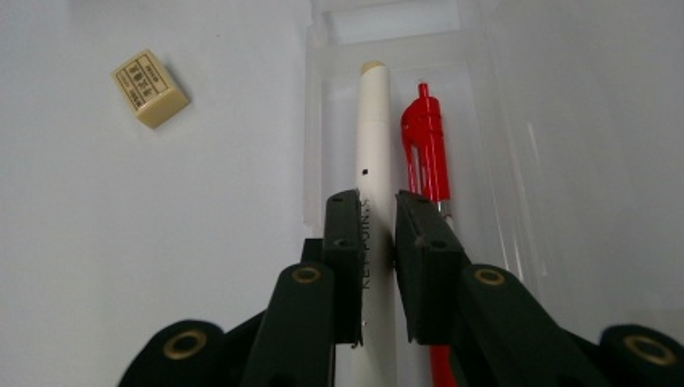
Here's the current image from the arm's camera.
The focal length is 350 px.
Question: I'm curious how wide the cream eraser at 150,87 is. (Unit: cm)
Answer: 2.2 cm

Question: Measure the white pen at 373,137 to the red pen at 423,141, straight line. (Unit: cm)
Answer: 4.1 cm

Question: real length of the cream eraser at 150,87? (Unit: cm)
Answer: 3.4 cm

